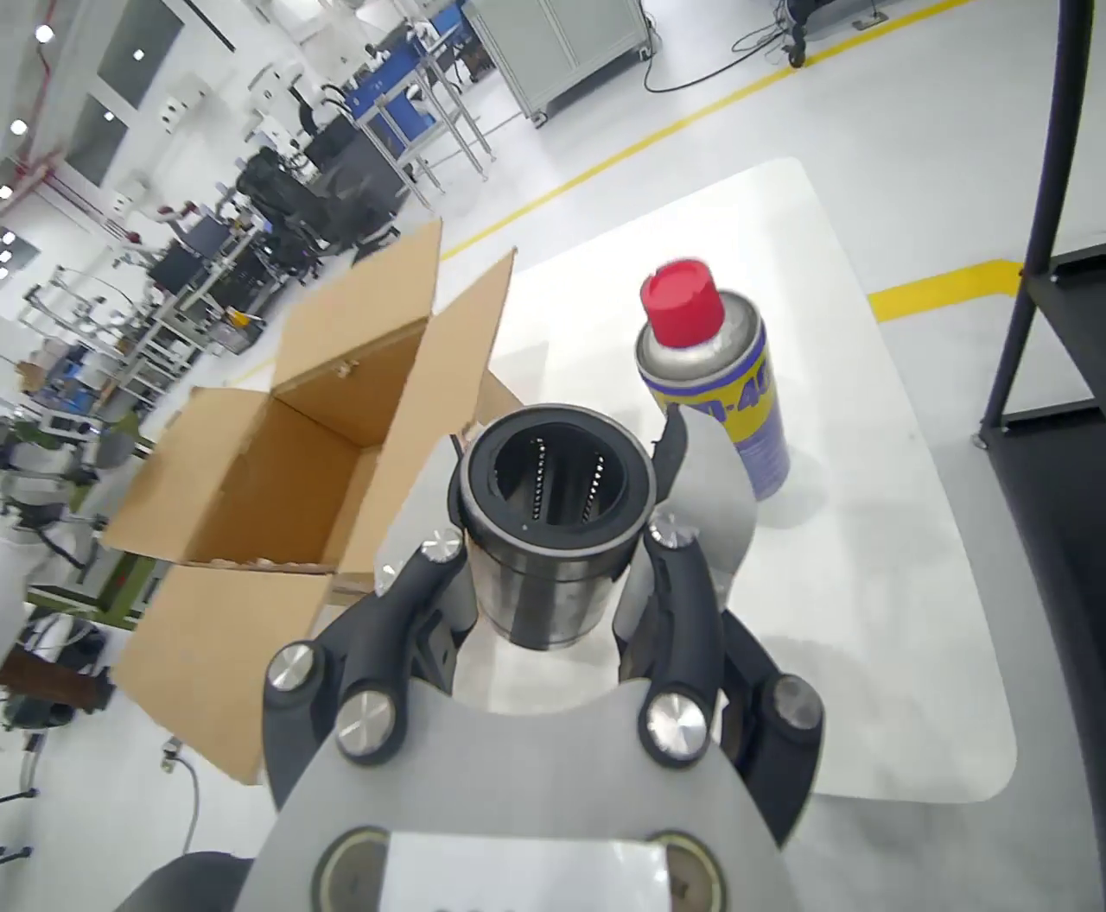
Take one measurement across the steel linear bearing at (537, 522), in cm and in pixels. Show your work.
Actual size ≈ 7.0 cm
Edge pixels: (489, 619), (594, 412)
Apparent size = √((594 − 489)² + (619 − 412)²) = 232 px
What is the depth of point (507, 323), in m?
0.607
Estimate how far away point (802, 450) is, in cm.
30.3
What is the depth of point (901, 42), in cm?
134.0
